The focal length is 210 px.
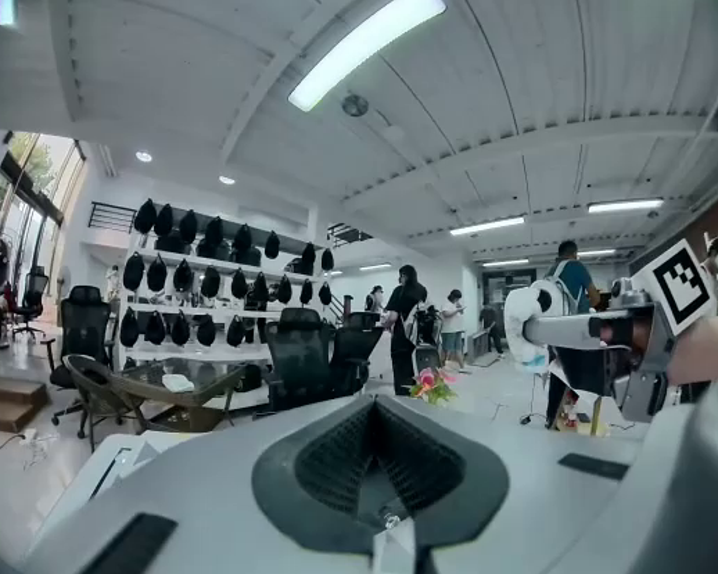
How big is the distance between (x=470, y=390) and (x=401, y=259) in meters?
3.247

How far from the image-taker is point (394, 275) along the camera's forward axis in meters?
5.137

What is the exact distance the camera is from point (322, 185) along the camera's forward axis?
291.8 centimetres

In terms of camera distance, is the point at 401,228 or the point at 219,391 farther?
the point at 401,228

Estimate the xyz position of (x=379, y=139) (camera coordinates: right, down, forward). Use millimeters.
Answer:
(198, -1583, 1974)

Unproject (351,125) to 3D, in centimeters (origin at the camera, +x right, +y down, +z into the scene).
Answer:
(-9.4, -161.9, 180.9)

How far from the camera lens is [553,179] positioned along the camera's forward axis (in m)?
2.004

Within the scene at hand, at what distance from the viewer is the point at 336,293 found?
20.660 ft

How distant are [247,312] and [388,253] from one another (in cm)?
364.2

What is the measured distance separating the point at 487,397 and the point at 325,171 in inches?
143.34

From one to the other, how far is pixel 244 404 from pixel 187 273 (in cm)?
125.1

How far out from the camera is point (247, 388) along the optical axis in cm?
191.1

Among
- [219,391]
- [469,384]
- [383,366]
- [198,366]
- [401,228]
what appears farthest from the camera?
[401,228]

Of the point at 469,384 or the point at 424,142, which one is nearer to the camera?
the point at 424,142

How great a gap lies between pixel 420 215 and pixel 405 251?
1110 millimetres

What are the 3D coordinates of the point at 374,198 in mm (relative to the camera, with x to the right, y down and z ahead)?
(223, -1280, 2906)

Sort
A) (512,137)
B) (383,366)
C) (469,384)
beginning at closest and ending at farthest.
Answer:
(512,137), (469,384), (383,366)

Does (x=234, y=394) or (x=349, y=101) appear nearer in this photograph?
(x=349, y=101)

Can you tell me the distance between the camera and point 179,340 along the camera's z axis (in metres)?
1.340

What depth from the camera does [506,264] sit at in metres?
4.579

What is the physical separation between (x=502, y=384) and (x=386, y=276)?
3.529m

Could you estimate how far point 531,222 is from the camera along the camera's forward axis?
2.922 meters

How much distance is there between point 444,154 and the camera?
207.8cm
